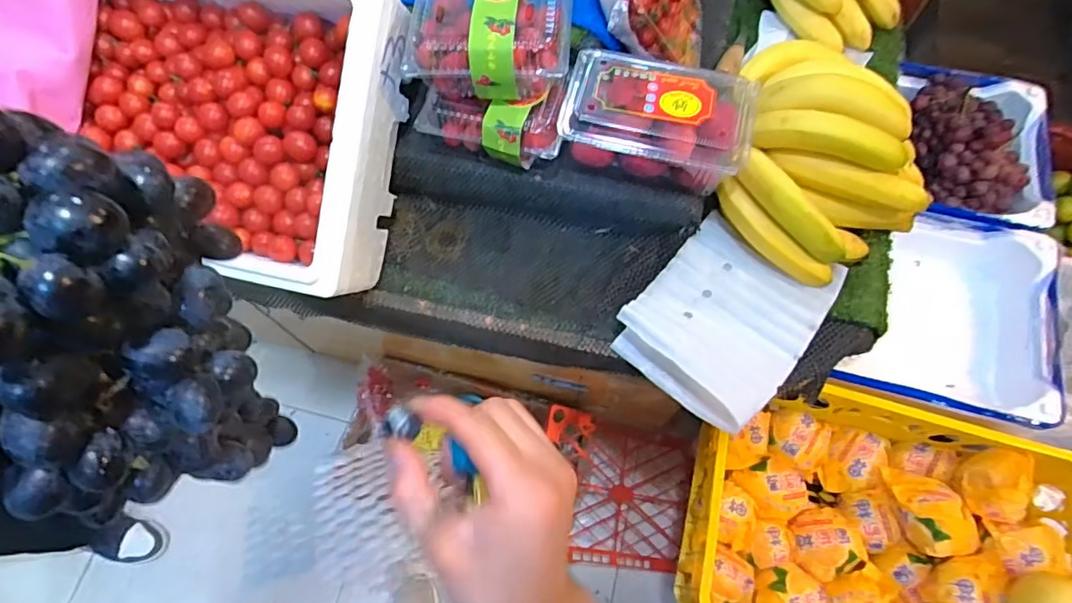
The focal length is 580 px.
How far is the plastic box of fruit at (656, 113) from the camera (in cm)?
57.1
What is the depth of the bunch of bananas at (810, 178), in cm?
58.7
